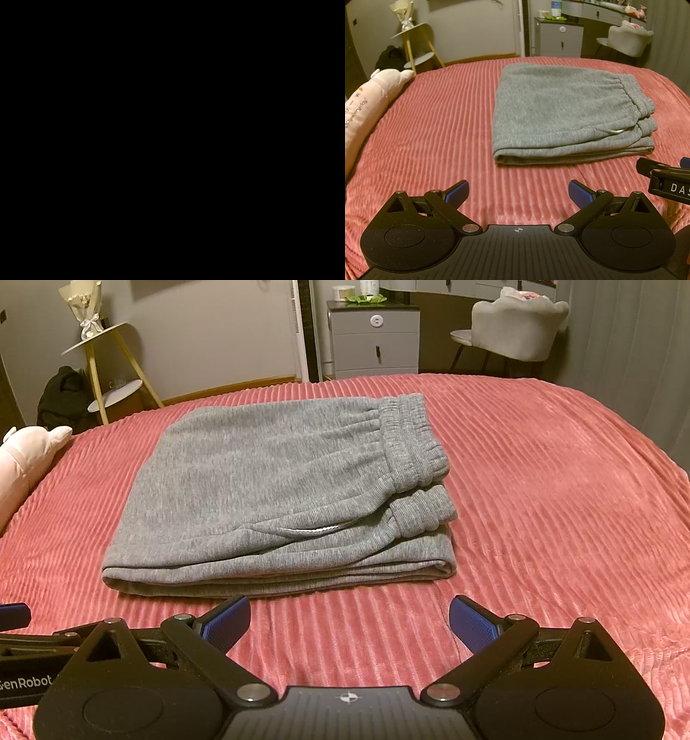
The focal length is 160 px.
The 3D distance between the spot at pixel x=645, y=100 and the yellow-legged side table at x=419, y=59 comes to 2.034 m.
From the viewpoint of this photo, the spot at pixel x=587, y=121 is 0.270 m away.
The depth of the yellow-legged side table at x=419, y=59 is 1.407 m.
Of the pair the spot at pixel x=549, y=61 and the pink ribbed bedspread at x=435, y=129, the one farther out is the spot at pixel x=549, y=61.
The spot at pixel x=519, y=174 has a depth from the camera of 0.263 m.
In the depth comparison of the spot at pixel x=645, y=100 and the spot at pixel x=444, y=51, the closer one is the spot at pixel x=645, y=100.
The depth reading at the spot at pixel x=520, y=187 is 0.247 m.
